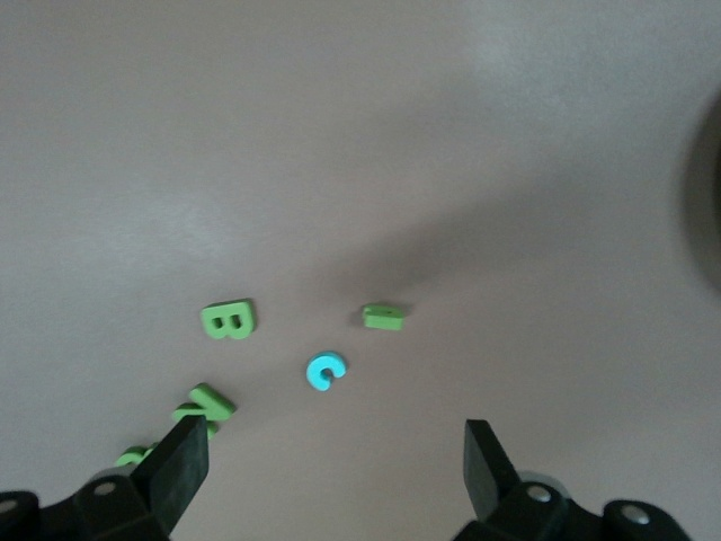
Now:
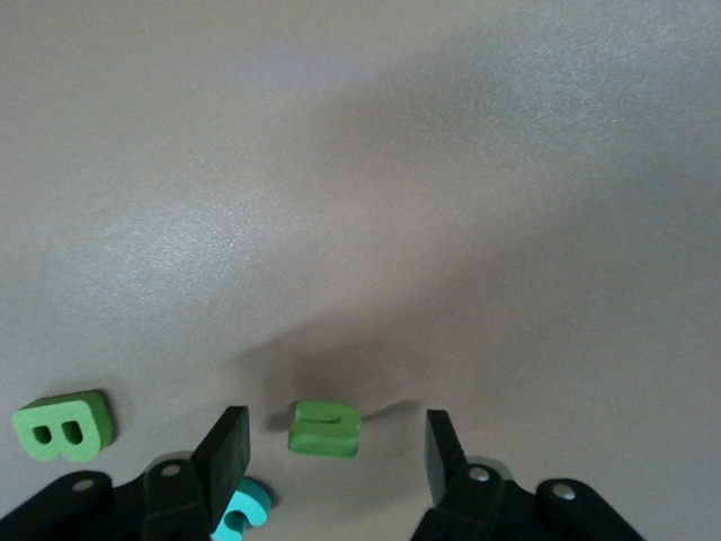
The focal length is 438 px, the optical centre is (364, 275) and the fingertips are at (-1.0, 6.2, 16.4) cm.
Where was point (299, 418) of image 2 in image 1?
[366, 312]
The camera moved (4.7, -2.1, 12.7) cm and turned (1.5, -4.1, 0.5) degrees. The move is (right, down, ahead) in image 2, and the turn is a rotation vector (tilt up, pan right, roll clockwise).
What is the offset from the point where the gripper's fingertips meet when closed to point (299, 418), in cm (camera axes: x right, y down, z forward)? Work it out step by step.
In image 1: (366, 312)
Lens distortion: small
Corrected for the turn = (366, 312) rotated by (-1.5, 4.1, -0.5) degrees = (398, 324)
Shift in x = 398 - 299 = 99 px
Pixels from centre = 398 - 364 = 34 px
Depth = (focal length · move right - pixels from centre · move ahead) / shift = (438 · 4.7 - 34 · 12.7) / 99 = (2058.6 - 431.8) / 99 = 1626.8 / 99 = 16.4 cm
Right of the camera = (x - centre x) · depth / focal length = (299 - 364) · 16.4 / 438 = -2.4 cm
Down from the camera = (y - centre y) · depth / focal length = (418 - 275) · 16.4 / 438 = 5.4 cm
From the fingertips = (right, down, depth) - fingertips = (-2.4, 5.4, 16.4) - (-1.0, 6.2, 16.4) = (-1.4, -0.8, 0.0) cm
If I closed now, would that point be between the fingertips? yes
